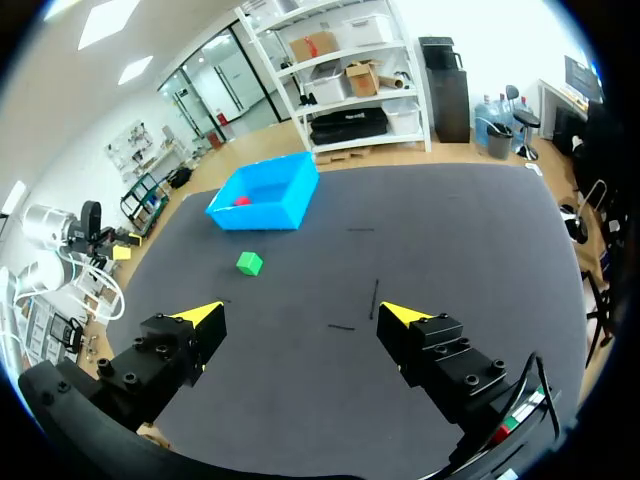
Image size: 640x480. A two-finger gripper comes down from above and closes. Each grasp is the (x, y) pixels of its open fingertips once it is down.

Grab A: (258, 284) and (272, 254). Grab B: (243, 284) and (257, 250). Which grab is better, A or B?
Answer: B

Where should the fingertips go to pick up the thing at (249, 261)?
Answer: [[244, 282], [260, 251]]

